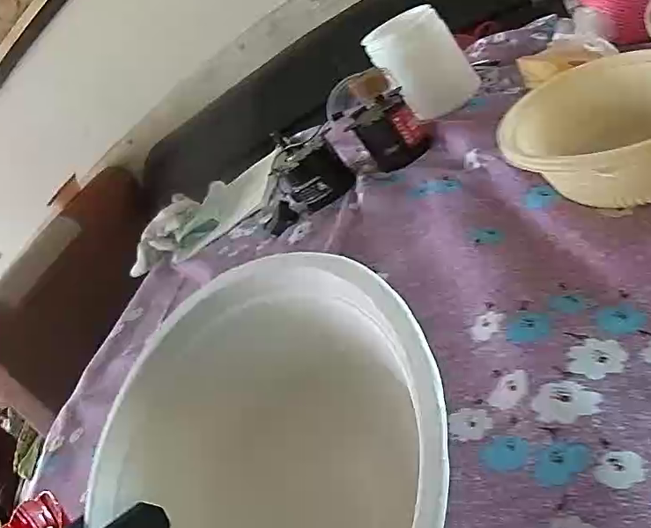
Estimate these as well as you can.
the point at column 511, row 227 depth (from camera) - 31.0cm
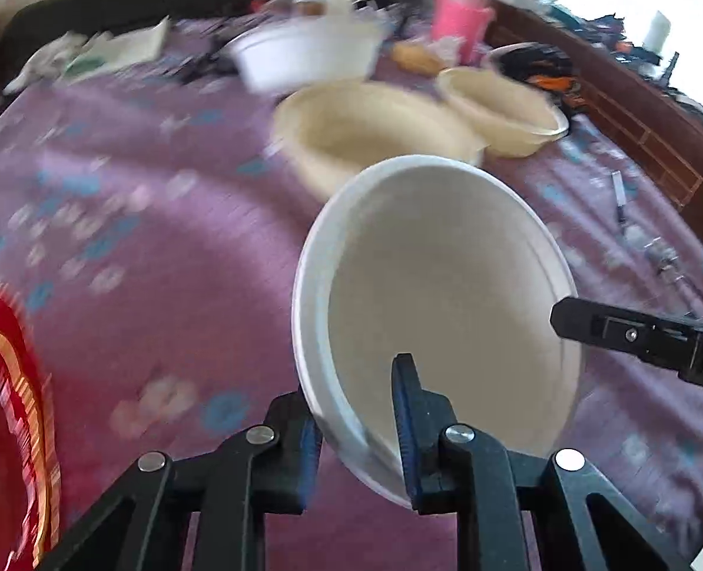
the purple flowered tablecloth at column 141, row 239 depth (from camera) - 20.8cm
